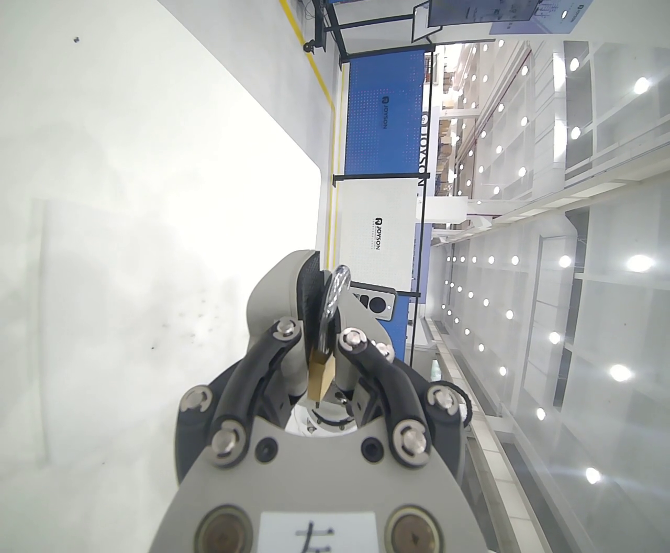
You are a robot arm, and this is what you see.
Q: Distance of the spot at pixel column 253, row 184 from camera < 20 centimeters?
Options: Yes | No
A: No
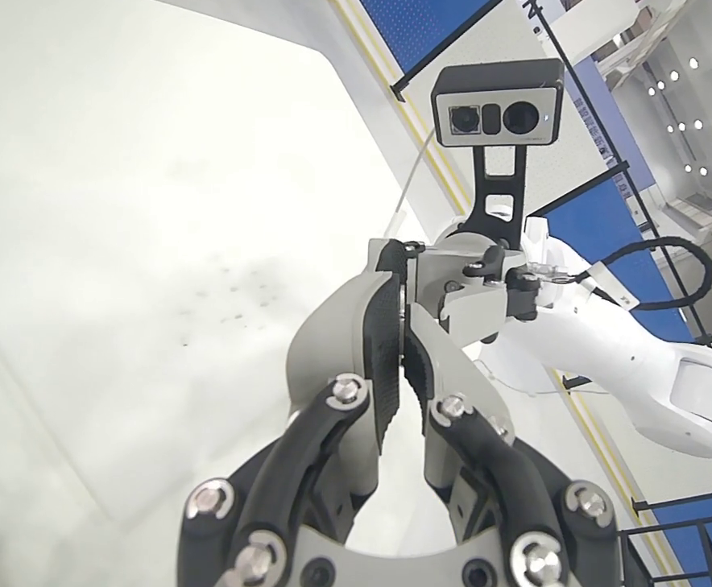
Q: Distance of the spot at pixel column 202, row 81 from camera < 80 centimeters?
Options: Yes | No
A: Yes
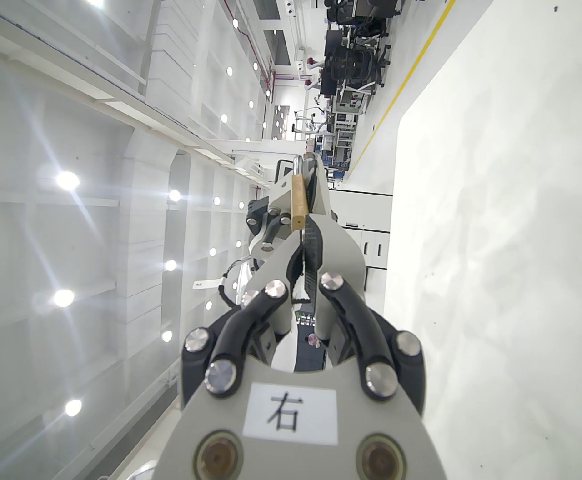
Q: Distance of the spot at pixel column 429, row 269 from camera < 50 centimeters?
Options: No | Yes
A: Yes
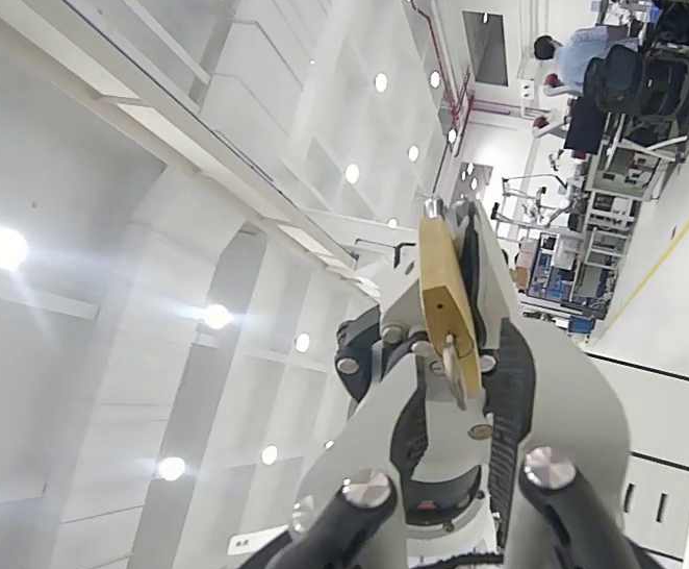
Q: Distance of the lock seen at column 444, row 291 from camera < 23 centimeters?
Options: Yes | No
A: Yes
